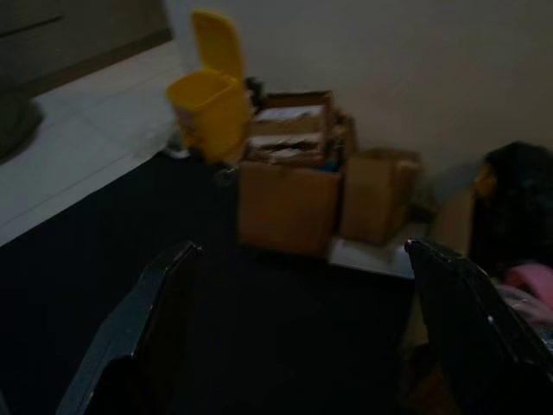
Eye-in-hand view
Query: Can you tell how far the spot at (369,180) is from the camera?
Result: It's about 840 millimeters away.
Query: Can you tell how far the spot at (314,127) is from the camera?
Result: It's about 857 millimeters away.
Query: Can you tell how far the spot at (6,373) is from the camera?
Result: It's about 863 millimeters away.
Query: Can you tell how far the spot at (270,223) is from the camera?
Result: It's about 955 millimeters away.
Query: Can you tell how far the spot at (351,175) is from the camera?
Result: It's about 858 millimeters away.
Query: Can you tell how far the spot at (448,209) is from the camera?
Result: It's about 752 millimeters away.
